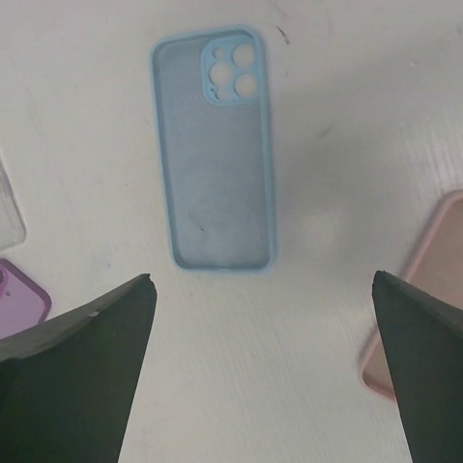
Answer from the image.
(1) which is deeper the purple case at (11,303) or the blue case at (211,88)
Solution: It would be the purple case.
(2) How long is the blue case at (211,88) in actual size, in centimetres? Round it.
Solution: Around 17 cm long.
